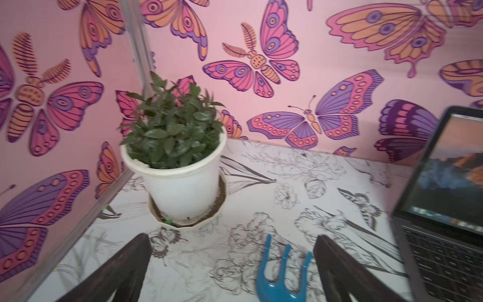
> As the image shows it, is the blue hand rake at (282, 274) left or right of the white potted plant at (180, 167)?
Right.
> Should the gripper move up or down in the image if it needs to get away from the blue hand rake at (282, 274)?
Up.
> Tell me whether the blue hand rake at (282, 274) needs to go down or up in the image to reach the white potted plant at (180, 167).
Up.
